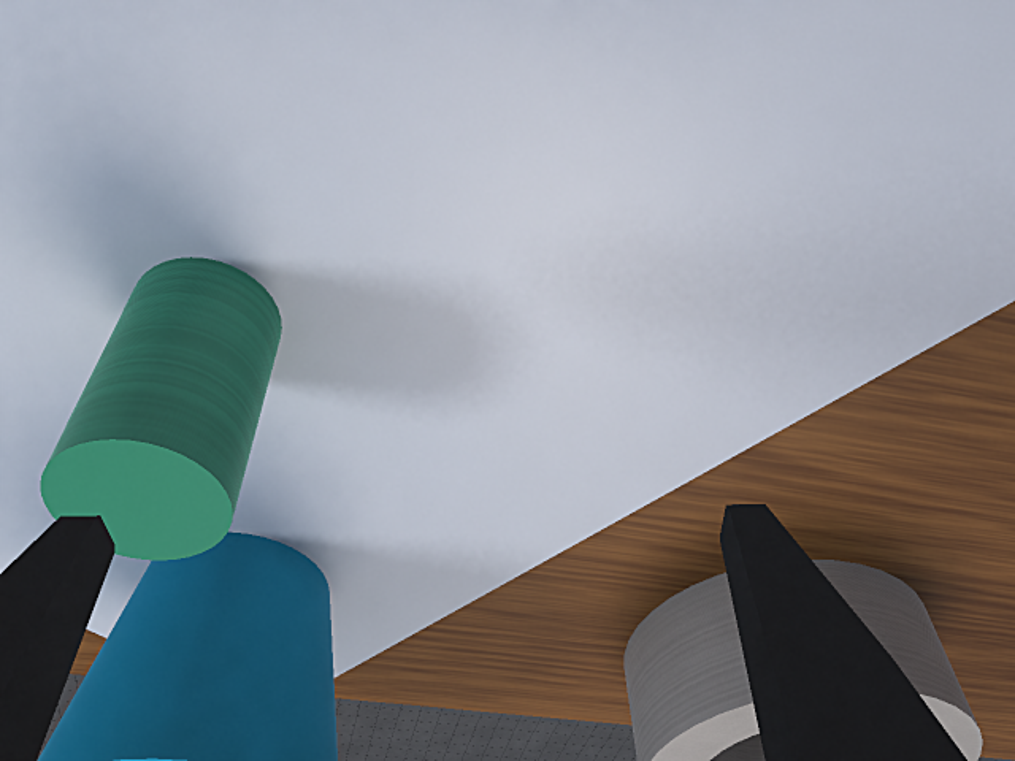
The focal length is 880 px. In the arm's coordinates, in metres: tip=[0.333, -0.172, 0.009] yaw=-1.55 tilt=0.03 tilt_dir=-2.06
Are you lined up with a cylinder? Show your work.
Cylinder: at (170, 411)
Spot straight below the gripper: (433, 226)
Gap right in the image ≈ -0.051 m
Gap up in the image ≈ -0.008 m
Image right, in the arm's axes = (cos(yaw), sin(yaw)) = (cos(-1.55), sin(-1.55)) = (0.021, -1.000)
Image up, in the arm's axes = (-sin(yaw), cos(yaw)) = (1.000, 0.021)
Move = gap right × image right + gap up × image up = -0.051 × (0.021, -1.000) + (-0.008) × (1.000, 0.021) = (-0.009, 0.051) m
Target = tip + move = (0.333, -0.172) + (-0.009, 0.051) = (0.324, -0.121) m
Distance to move = √((-0.009)² + 0.051²) = 0.052 m
Lined up (within 0.02 m)? 0.052 ≥ 0.02, so no
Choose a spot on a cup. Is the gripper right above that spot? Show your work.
Cup: at (213, 665)
Spot straight below the gripper: (433, 226)
Gap right in the image ≈ -0.067 m
Gap up in the image ≈ -0.104 m
Image right, in the arm's axes = (cos(yaw), sin(yaw)) = (cos(-1.55), sin(-1.55)) = (0.021, -1.000)
Image up, in the arm's axes = (-sin(yaw), cos(yaw)) = (1.000, 0.021)
Move = gap right × image right + gap up × image up = -0.067 × (0.021, -1.000) + (-0.104) × (1.000, 0.021) = (-0.105, 0.065) m
Target = tip + move = (0.333, -0.172) + (-0.105, 0.065) = (0.228, -0.107) m
Distance to move = √((-0.105)² + 0.065²) = 0.123 m
Lined up (within 0.02 m)? 0.123 ≥ 0.02, so no
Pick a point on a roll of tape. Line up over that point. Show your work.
Roll of tape: at (711, 679)
Spot straight below the gripper: (433, 226)
Gap right in the image ≈ 0.079 m
Gap up in the image ≈ -0.151 m
Image right, in the arm's axes = (cos(yaw), sin(yaw)) = (cos(-1.55), sin(-1.55)) = (0.021, -1.000)
Image up, in the arm's axes = (-sin(yaw), cos(yaw)) = (1.000, 0.021)
Move = gap right × image right + gap up × image up = 0.079 × (0.021, -1.000) + (-0.151) × (1.000, 0.021) = (-0.149, -0.082) m
Target = tip + move = (0.333, -0.172) + (-0.149, -0.082) = (0.184, -0.254) m
Distance to move = √((-0.149)² + (-0.082)²) = 0.170 m
Lined up already (within 0.02 m)? 0.170 ≥ 0.02, so no
